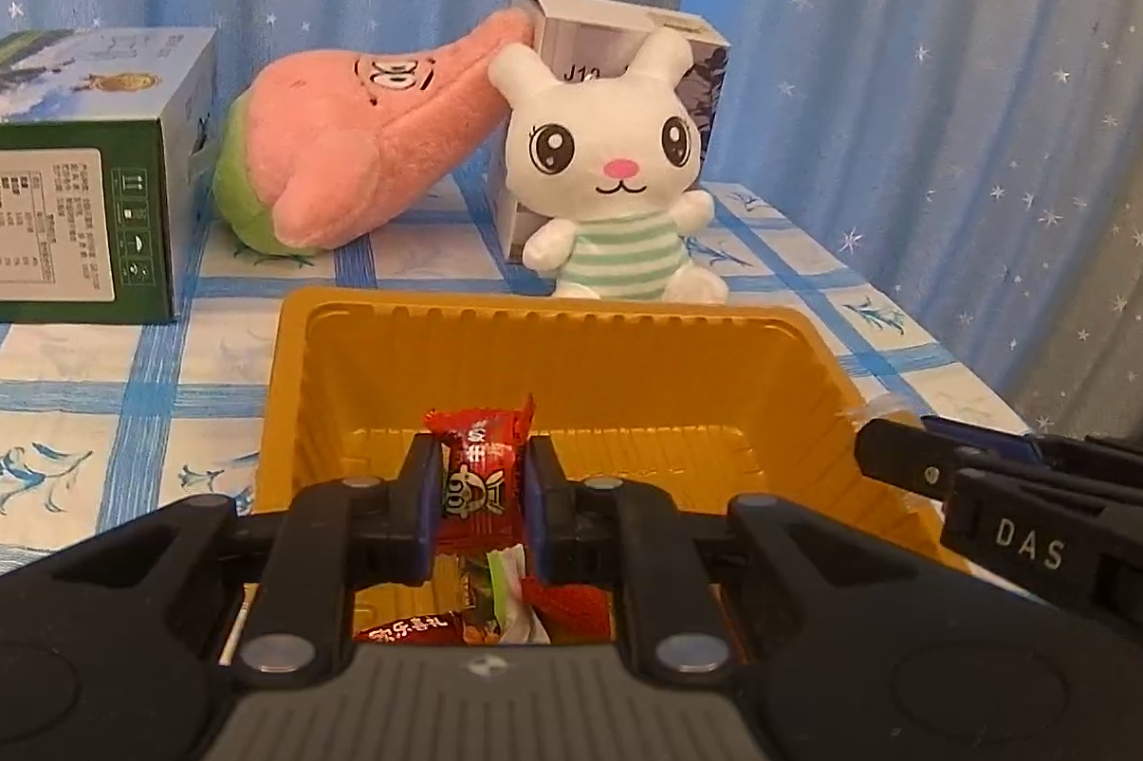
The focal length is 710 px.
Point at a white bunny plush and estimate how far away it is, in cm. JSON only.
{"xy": [601, 156], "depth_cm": 40.6}
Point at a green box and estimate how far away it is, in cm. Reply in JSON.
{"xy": [32, 186], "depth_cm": 33.4}
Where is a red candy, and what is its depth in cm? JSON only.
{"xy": [481, 443], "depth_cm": 14.9}
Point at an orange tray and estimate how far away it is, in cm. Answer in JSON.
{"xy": [707, 405], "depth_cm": 37.5}
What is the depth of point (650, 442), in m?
0.366
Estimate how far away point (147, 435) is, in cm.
32.0
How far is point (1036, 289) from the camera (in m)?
0.843
